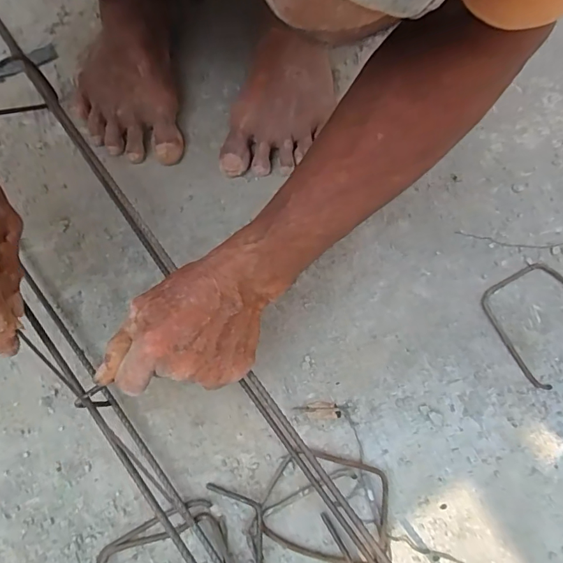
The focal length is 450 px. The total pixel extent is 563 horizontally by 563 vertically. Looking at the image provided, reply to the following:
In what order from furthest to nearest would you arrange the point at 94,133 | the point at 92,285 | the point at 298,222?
the point at 94,133, the point at 92,285, the point at 298,222

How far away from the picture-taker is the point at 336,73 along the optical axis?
49.6 cm

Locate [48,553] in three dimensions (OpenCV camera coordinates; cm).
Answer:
(-17.9, 20.9, 34.2)

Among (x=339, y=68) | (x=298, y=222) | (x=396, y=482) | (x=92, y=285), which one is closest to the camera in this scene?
(x=298, y=222)

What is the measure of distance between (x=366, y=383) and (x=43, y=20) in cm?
52.5

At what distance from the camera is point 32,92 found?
48.2cm

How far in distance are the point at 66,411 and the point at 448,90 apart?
1.214 ft

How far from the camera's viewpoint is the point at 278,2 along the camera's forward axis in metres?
0.175

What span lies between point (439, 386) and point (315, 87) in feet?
1.018

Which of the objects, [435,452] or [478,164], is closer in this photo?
[435,452]

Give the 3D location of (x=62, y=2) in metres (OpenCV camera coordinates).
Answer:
(-0.247, -0.315, 0.522)

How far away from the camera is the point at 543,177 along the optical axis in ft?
1.512

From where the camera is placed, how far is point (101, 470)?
1.187 feet

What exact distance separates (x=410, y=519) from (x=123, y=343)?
0.263 metres

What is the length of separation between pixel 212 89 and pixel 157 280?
218 mm

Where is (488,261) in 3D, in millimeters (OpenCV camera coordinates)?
(198, -19, 429)

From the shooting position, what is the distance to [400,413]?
1.257 ft

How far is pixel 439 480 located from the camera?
0.367 meters

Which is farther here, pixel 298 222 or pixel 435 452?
pixel 435 452

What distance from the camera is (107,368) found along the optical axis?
305mm

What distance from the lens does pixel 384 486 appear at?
35.8 centimetres

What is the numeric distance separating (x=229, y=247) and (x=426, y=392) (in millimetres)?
217

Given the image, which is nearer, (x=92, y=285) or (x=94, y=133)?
(x=92, y=285)
